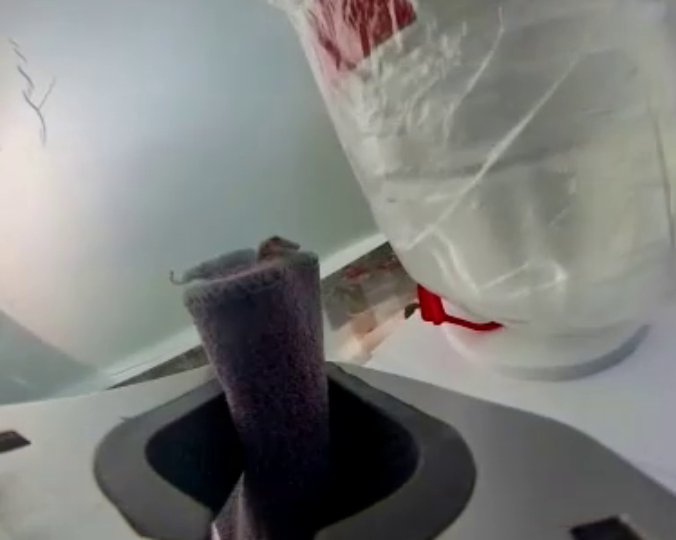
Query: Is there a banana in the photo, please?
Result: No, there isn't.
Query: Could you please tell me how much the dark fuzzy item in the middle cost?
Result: Sorry, the photo can't show that.
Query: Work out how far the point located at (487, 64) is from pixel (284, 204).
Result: 24.0 inches.
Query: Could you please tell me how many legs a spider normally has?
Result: Eight legs.
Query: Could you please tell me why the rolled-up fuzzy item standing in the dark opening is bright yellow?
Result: The fuzzy item is actually a dark purplish-grey, not bright yellow.
